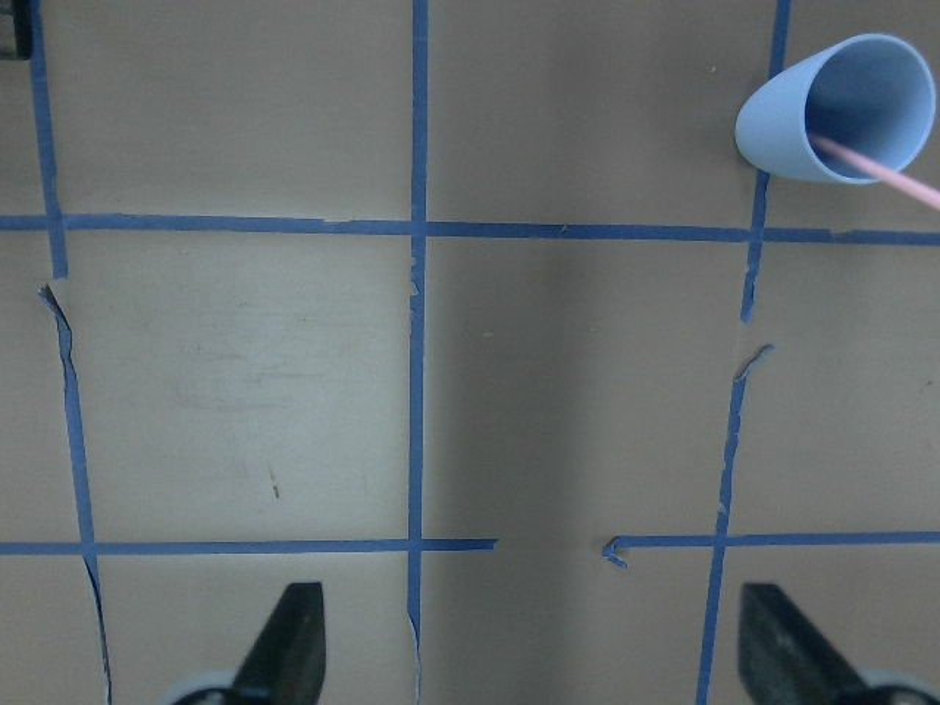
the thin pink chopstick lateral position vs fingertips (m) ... 0.217 right
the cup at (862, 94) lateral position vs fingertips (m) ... 0.224 right
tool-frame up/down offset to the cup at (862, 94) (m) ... 0.187 up
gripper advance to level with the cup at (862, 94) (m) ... 0.281
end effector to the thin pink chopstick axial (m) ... 0.239
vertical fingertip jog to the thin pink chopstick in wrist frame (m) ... 0.132 up
